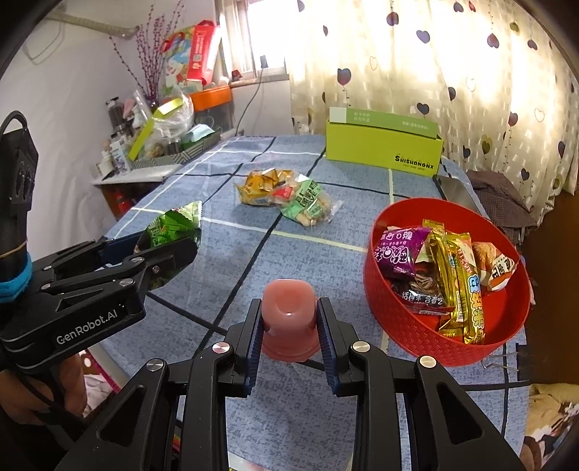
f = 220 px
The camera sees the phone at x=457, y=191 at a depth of 35 centimetres.
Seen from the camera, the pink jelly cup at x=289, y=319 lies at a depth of 10 centimetres.
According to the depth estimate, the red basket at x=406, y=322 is 15 centimetres from the camera.
